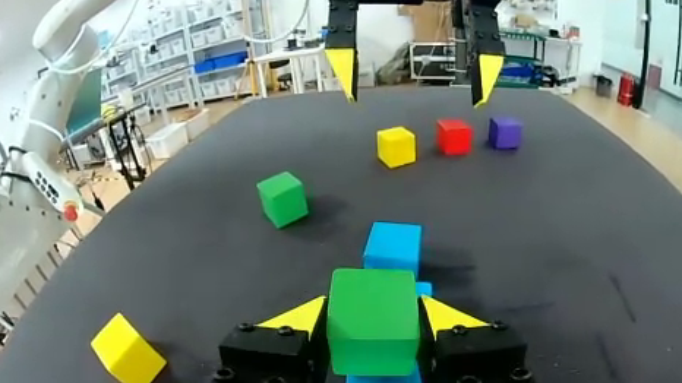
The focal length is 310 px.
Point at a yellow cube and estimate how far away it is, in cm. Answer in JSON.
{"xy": [395, 141], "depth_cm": 30.5}
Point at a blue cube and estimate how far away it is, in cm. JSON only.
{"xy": [392, 249], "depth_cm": 17.0}
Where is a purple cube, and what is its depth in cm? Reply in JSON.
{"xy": [507, 129], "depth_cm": 33.0}
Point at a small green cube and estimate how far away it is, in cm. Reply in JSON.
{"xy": [372, 322], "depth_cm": 8.9}
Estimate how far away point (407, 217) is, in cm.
24.3
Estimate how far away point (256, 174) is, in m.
0.321
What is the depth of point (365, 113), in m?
0.473
